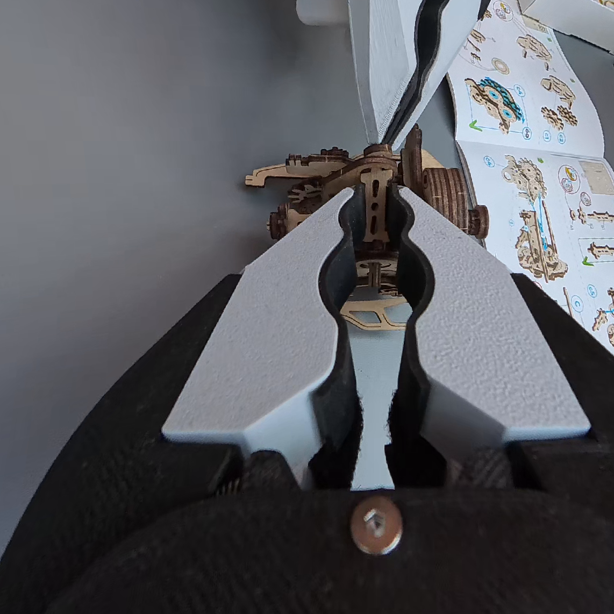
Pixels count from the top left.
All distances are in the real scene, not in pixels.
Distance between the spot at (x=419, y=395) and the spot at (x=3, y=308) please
6 inches

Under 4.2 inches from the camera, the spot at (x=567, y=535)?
Yes

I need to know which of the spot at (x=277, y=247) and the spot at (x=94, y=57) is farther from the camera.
The spot at (x=94, y=57)

